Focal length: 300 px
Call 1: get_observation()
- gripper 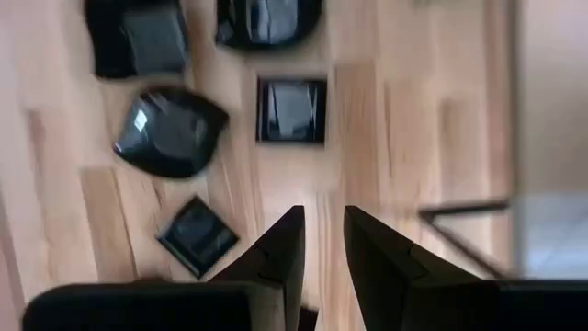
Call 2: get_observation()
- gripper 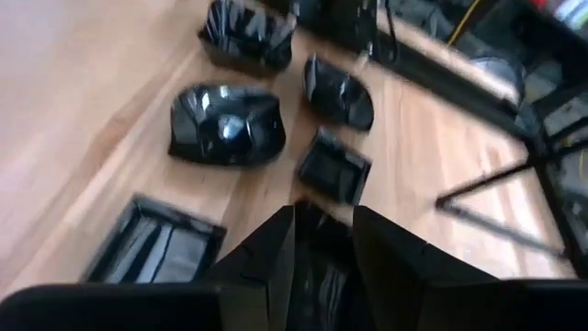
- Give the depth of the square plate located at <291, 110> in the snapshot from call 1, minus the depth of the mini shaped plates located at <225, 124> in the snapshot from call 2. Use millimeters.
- 45 millimetres
